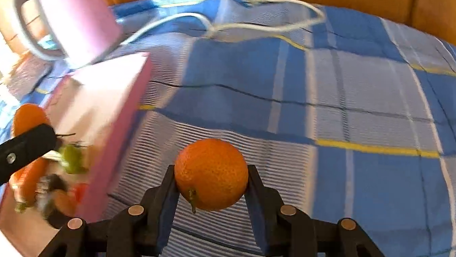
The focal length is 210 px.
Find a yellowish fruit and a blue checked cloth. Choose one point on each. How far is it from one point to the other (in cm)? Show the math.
Yellowish fruit: at (211, 169), depth ≈ 9.7 cm
Blue checked cloth: at (357, 114), depth ≈ 17.8 cm
Offset across the image ≈ 15.4 cm
Depth offset = 17.8 - 9.7 = 8.1 cm
Distance = √(offset across the image² + depth offset²) = √(15.4² + 8.1²) = 17.4 cm
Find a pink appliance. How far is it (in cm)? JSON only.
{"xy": [79, 21], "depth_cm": 30.0}
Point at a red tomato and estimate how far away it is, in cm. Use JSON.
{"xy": [77, 191], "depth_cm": 15.3}
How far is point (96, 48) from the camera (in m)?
0.346
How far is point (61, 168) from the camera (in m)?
0.203
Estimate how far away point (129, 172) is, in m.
0.186
